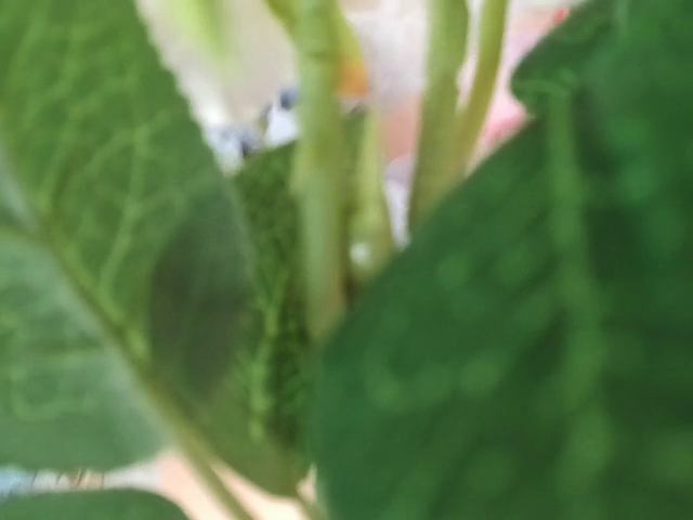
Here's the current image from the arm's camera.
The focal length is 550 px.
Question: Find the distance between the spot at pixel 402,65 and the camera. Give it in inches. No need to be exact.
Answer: Depth: 12in.

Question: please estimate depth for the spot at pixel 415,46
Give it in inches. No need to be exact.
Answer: Looks like 11in.

